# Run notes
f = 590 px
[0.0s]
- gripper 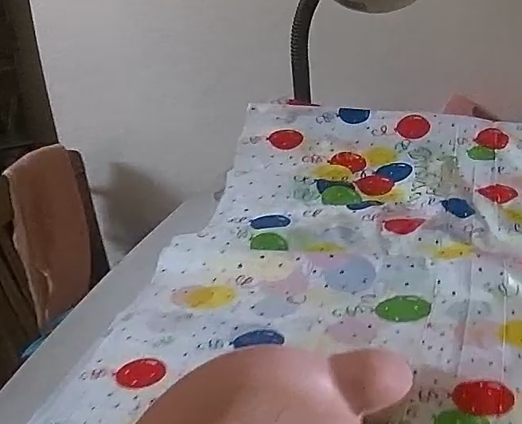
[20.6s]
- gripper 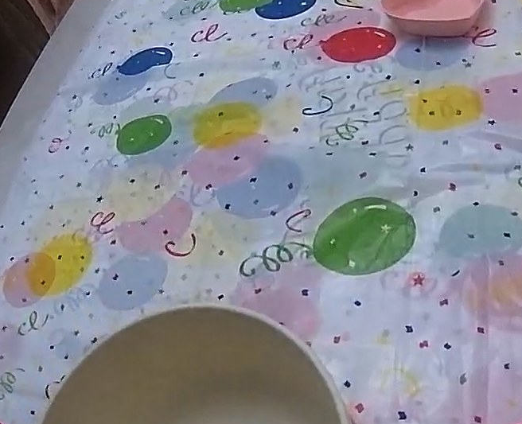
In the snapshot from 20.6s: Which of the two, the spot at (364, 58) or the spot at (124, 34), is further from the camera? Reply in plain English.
the spot at (124, 34)
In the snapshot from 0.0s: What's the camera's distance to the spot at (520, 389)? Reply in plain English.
I'd estimate 40.9 centimeters.
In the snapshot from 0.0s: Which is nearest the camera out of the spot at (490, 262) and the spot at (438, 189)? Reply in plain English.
The spot at (490, 262) is closer.
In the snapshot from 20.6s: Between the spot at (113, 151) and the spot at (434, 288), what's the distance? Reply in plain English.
approx 24.8 centimeters
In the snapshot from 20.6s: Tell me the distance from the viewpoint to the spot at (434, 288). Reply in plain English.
The depth is 26.4 centimeters.
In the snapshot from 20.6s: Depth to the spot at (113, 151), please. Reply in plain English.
Estimated at 41.0 centimeters.
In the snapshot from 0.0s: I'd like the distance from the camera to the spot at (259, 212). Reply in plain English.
The camera is 76.5 centimeters from the spot at (259, 212).
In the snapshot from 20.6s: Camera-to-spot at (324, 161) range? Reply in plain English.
That's 33.1 centimeters.
